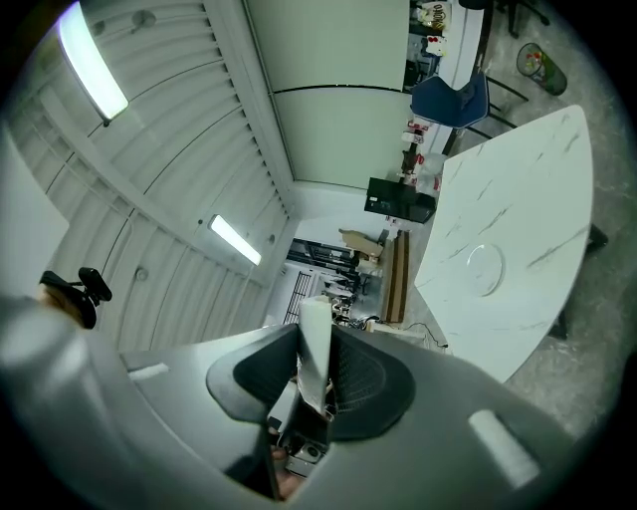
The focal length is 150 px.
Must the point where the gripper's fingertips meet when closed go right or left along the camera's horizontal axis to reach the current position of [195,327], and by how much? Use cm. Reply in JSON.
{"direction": "left", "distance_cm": 180.5}

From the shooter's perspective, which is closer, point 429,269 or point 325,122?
point 429,269

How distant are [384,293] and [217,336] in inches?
138.03

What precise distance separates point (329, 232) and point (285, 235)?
1404 mm

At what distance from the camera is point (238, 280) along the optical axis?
8.838 feet

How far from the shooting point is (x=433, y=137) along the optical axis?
144.1 cm

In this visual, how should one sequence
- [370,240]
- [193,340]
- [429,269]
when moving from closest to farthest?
[429,269] → [193,340] → [370,240]

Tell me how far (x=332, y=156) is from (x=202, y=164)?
2.17 metres

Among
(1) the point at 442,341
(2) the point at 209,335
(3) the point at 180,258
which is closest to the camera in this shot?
(1) the point at 442,341

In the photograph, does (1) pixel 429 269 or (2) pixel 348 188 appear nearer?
(1) pixel 429 269

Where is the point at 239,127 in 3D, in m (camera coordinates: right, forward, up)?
(-1.160, 1.776, 1.909)

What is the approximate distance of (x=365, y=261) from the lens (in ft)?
15.77

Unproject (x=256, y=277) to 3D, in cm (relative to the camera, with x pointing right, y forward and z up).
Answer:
(-127.9, 313.4, -55.0)

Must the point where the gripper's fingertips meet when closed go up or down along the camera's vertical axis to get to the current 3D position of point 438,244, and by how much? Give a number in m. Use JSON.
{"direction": "up", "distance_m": 0.092}

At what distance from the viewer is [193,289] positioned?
5.654 ft

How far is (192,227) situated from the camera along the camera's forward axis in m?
1.56

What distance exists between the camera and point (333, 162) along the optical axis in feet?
8.71

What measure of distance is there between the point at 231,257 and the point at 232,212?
2.405ft

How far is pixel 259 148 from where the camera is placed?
93.15 inches

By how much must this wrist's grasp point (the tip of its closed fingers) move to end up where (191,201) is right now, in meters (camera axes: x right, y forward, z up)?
(-1.483, 1.362, 0.664)

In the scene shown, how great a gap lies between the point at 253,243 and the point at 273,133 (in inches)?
82.17

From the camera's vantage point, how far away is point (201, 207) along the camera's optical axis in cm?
163.2

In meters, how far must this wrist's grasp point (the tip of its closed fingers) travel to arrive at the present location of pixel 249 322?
3.80

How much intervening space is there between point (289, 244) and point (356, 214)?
6.351 ft

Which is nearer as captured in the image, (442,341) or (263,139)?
(442,341)

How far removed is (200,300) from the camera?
1.87 m

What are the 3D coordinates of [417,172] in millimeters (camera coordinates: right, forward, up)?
(1434, 1722, 1111)
